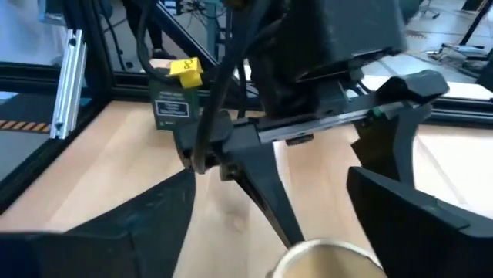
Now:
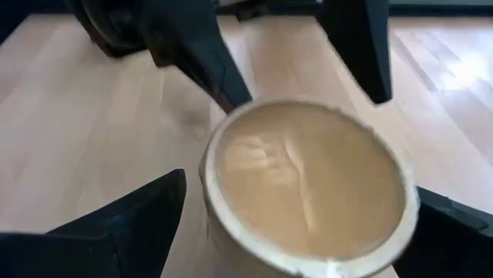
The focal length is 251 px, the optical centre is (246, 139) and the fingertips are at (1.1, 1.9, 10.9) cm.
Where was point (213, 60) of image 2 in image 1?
[270, 193]
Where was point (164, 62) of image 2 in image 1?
[227, 179]
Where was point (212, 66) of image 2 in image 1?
[269, 197]
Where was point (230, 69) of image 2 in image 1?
[284, 202]
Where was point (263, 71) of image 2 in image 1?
[297, 166]
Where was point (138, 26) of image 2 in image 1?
[215, 155]
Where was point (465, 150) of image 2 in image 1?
out of view
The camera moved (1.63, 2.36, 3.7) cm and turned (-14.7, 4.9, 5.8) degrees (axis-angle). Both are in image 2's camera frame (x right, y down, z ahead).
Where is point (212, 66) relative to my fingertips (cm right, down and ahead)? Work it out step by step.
In image 1: (269, 197)
Lens distortion: small
With the camera's turn undone = (269, 197) rotated by (14.7, -4.9, -5.8) degrees = (249, 130)
Disparity in y = 130 - 66 = 64 px
Pixels from centre = 130 - 139 = -9 px
Depth = (focal length * move down - pixels from centre * move ahead) / disparity = (251 * 2.36 - (-9) * 3.7) / 64 = (592.36 - (-33.3)) / 64 = 625.66 / 64 = 9.8 cm
Right of the camera = (x - centre x) * depth / focal length = (212 - 246) * 9.8 / 251 = -1.3 cm
Down from the camera = (y - centre y) * depth / focal length = (66 - 139) * 9.8 / 251 = -2.9 cm
From the fingertips = (right, down, depth) - fingertips = (-1.3, -2.9, 9.8) - (1.1, 1.9, 10.9) = (-2.4, -4.8, -1.1) cm
Between the fingers? no
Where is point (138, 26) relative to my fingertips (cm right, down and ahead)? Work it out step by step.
In image 1: (215, 155)
Lens distortion: small
With the camera's turn undone = (215, 155) rotated by (14.7, -4.9, -5.8) degrees = (191, 94)
Disparity in y = 94 - 26 = 68 px
Pixels from centre = 94 - 139 = -45 px
Depth = (focal length * move down - pixels from centre * move ahead) / disparity = (251 * 2.36 - (-45) * 3.7) / 68 = (592.36 - (-166.5)) / 68 = 758.86 / 68 = 11.2 cm
Right of the camera = (x - centre x) * depth / focal length = (138 - 246) * 11.2 / 251 = -4.8 cm
Down from the camera = (y - centre y) * depth / focal length = (26 - 139) * 11.2 / 251 = -5.0 cm
From the fingertips = (right, down, depth) - fingertips = (-4.8, -5.0, 11.2) - (1.1, 1.9, 10.9) = (-5.9, -6.9, 0.3) cm
Between the fingers? no
